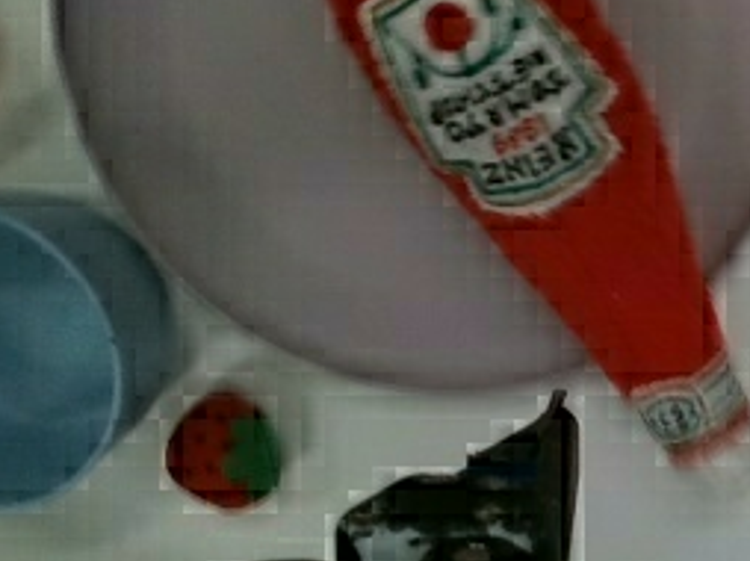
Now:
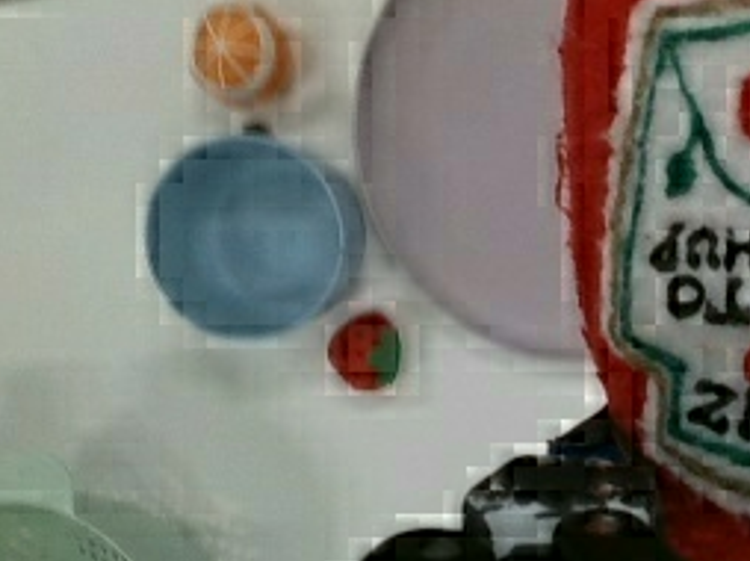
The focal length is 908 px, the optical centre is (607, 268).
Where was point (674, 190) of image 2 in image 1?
moved
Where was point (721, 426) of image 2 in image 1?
moved
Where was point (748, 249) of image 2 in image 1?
moved
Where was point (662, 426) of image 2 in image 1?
moved
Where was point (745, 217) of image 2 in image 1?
moved
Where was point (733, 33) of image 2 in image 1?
moved
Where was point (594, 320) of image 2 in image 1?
moved
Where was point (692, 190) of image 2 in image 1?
moved
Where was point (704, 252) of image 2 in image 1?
moved
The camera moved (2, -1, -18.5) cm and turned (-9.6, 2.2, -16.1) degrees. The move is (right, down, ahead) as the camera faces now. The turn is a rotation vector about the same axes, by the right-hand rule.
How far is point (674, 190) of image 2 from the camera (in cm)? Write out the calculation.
Same point in image 1: it moved, so can't triangulate
Depth ~ 13.1 cm
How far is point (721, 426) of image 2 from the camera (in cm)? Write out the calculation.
Same point in image 1: it moved, so can't triangulate
Depth ~ 13.1 cm
